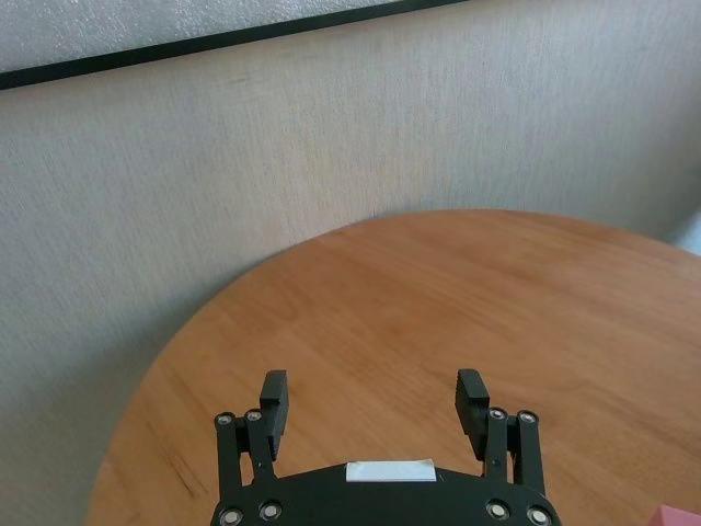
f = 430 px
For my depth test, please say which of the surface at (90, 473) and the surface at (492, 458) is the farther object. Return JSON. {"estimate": "surface at (90, 473)"}
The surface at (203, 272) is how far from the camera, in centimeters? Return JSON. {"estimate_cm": 50.6}
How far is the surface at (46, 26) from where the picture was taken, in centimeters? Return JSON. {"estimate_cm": 32.3}
